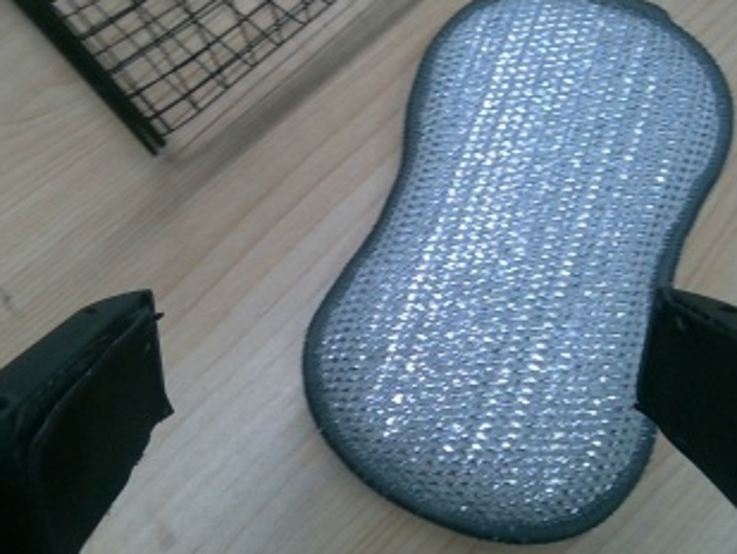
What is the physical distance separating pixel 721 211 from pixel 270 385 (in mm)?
154

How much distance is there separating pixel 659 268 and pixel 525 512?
7.8 cm

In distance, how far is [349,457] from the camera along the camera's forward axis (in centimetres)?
14.5

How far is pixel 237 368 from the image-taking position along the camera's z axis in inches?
6.62

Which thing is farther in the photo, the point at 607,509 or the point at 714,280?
the point at 714,280

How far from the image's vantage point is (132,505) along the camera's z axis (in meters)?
0.158

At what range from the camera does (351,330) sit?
15.1cm

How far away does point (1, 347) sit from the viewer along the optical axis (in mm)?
176

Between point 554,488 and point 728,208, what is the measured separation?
0.106 metres

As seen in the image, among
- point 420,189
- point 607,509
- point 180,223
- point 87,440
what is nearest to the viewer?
point 87,440

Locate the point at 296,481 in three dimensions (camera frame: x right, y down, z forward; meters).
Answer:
(-0.022, 0.062, 0.156)

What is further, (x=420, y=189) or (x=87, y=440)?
(x=420, y=189)

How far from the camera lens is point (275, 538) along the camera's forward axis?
15.2 cm

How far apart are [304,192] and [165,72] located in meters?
0.077

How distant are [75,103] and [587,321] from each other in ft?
0.668

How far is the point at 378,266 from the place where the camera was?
156 millimetres

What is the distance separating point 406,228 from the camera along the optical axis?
0.520 ft

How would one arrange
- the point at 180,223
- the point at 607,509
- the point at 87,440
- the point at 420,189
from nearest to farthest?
the point at 87,440 → the point at 607,509 → the point at 420,189 → the point at 180,223

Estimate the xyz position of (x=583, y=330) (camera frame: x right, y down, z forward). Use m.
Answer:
(0.059, 0.015, 0.146)

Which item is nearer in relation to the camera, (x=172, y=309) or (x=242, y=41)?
(x=172, y=309)

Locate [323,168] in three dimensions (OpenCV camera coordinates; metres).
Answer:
(-0.017, -0.039, 0.185)

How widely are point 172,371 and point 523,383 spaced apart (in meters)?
0.111

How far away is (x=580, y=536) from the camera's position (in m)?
0.145
